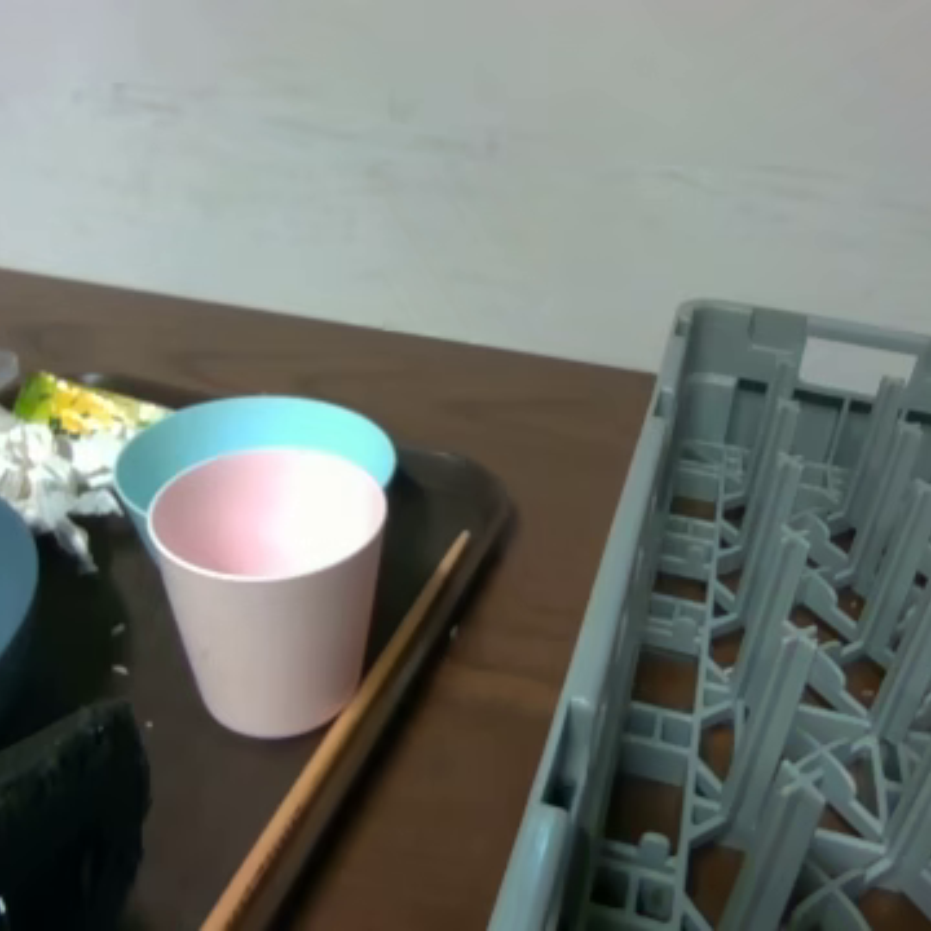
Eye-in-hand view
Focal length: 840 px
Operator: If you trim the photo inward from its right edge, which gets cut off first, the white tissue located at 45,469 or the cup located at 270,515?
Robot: the cup
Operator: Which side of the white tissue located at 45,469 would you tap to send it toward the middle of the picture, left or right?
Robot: left
